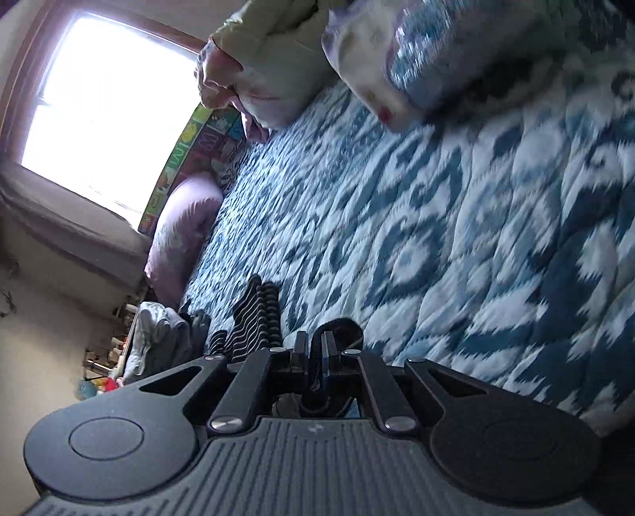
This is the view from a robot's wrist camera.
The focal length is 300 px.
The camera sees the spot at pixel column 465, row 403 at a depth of 0.06 m.
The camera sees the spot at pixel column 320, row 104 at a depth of 0.69 m.
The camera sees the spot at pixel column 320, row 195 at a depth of 0.44 m.
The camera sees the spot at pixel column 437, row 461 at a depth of 0.04 m.
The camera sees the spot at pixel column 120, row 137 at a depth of 1.50 m.
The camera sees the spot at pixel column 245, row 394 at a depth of 0.07 m.
